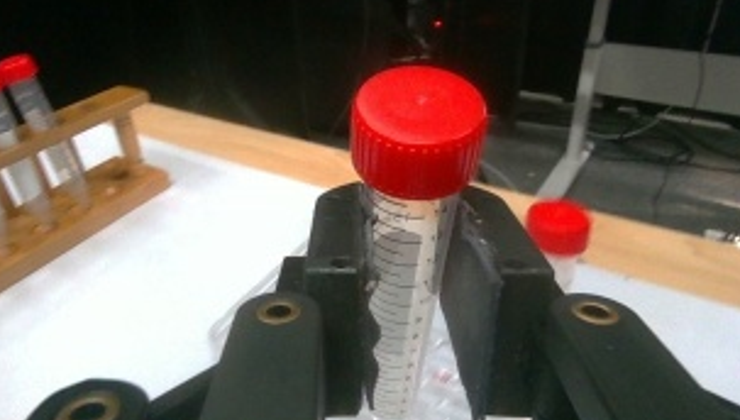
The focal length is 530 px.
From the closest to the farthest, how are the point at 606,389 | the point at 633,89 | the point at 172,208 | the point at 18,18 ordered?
the point at 606,389 < the point at 172,208 < the point at 18,18 < the point at 633,89

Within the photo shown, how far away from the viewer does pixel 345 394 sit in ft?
0.267

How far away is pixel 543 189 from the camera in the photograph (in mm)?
1542

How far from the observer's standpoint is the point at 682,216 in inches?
56.94

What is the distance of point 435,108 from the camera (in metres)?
0.067

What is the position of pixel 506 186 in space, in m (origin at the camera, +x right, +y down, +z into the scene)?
(0.411, -0.071, 1.615)

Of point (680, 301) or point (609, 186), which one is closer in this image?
point (680, 301)

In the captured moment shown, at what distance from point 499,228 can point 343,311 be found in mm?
28

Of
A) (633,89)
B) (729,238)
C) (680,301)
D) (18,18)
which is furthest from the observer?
(633,89)

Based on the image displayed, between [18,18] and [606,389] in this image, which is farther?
[18,18]

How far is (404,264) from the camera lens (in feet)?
0.271

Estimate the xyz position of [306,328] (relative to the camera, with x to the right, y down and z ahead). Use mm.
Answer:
(-8, 15, 66)

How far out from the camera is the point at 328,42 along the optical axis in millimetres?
1538

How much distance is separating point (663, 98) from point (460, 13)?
84.2cm

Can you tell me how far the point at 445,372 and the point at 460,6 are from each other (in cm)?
203.3

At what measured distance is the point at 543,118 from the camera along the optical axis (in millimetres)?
2009

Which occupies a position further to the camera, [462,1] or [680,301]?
[462,1]

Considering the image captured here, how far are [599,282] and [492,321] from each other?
0.291m

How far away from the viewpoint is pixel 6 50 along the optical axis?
1.105 meters

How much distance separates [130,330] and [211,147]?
11.24 inches

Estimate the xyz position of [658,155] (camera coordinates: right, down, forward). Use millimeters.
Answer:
(925, -177, 1727)

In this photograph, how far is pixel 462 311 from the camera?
87mm

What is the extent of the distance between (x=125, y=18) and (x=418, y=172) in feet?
5.133
